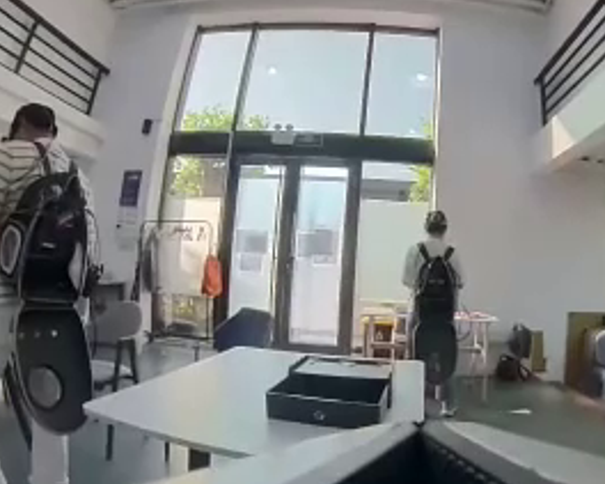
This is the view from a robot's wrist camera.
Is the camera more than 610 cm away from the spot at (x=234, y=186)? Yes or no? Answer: No
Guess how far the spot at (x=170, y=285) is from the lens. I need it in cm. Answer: It's roughly 470.5 cm from the lens.
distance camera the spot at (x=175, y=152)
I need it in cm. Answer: Approximately 490.0 cm.
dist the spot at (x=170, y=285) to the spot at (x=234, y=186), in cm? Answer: approx 152.5 cm
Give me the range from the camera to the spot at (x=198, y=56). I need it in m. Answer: 5.061 m from the camera.
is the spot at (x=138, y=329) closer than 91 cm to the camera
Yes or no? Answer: No
